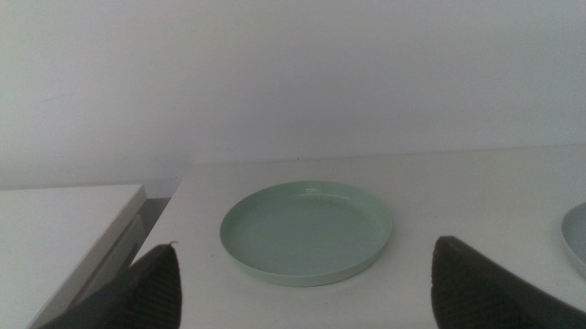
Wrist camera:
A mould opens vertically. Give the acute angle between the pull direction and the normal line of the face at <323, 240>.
1°
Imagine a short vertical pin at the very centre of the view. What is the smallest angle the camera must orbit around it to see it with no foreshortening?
24°
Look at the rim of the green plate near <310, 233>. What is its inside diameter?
17.7 cm
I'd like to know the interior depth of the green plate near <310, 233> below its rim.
1.5 cm
